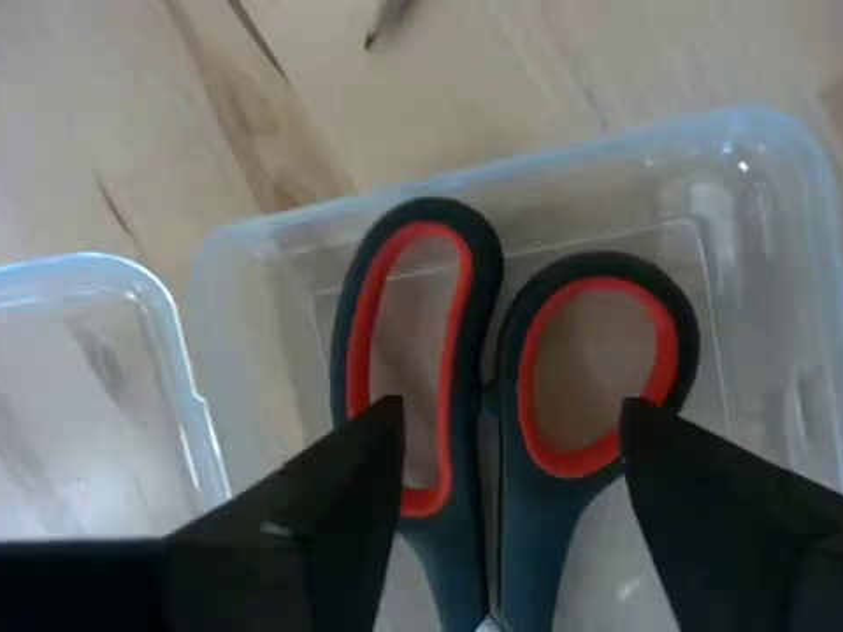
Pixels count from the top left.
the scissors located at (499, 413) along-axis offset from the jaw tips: 0.3 in
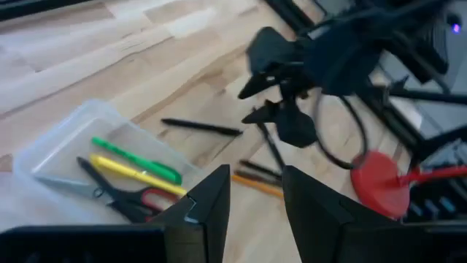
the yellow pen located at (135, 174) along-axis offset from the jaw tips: 7.6 in
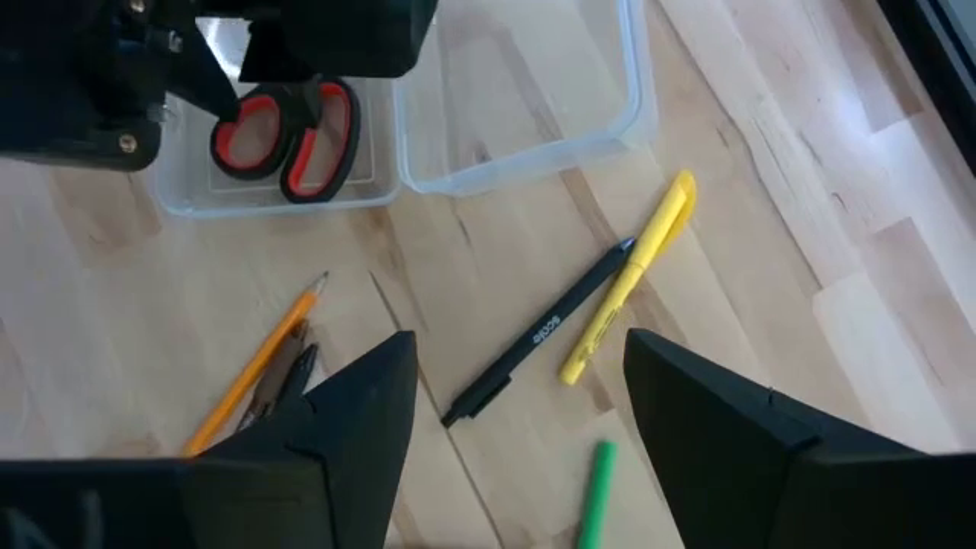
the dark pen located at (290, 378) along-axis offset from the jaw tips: 4.9 in
